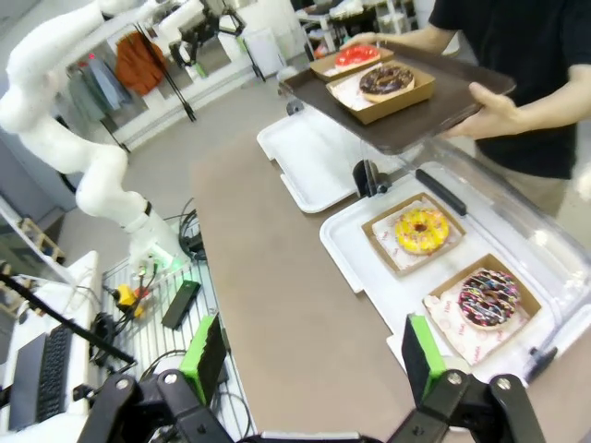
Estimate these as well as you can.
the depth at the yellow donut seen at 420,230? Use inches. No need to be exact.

22 in

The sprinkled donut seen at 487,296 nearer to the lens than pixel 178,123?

yes

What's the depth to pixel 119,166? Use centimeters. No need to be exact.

82 cm

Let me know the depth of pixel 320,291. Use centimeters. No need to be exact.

59 cm

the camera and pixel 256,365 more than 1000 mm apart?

no

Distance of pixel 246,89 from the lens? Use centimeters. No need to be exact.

403 cm

